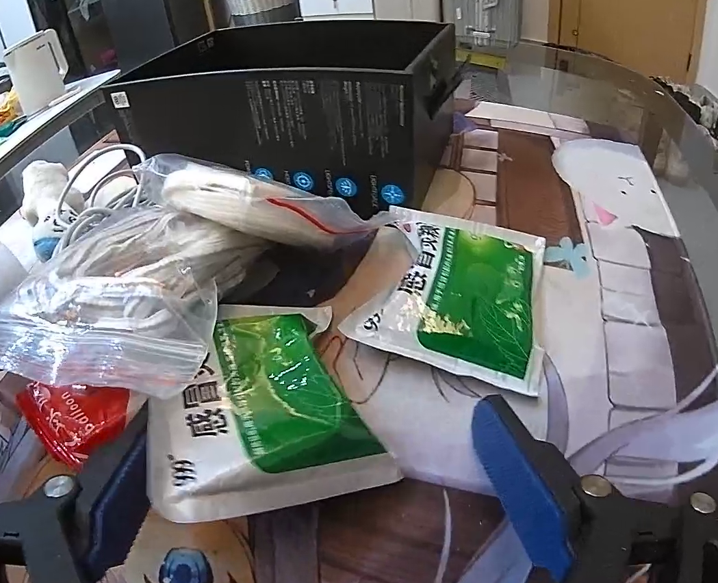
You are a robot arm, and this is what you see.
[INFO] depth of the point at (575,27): 1700mm
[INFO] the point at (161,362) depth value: 86mm
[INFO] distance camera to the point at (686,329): 141mm
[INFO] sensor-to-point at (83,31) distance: 1902mm
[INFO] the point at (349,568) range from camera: 95mm
